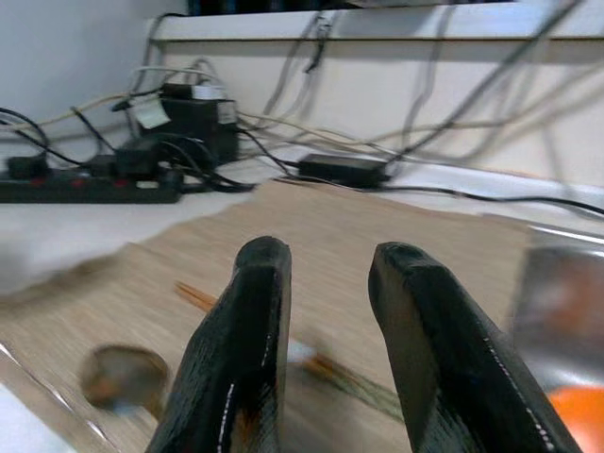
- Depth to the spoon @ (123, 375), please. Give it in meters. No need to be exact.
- ~0.20m.
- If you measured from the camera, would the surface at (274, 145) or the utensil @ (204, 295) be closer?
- The utensil @ (204, 295).
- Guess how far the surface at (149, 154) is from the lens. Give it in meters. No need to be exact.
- ~0.46m.
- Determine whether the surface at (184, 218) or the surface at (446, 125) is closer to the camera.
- The surface at (184, 218).
